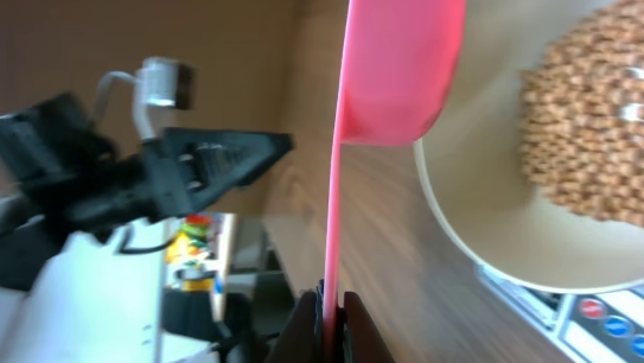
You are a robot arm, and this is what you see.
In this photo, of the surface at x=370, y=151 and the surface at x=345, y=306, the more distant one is the surface at x=370, y=151.
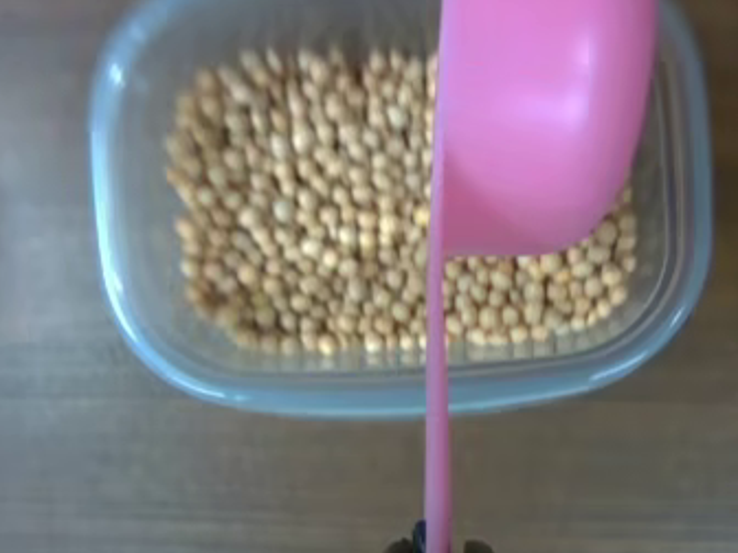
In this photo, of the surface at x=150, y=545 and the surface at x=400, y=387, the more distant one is the surface at x=150, y=545.
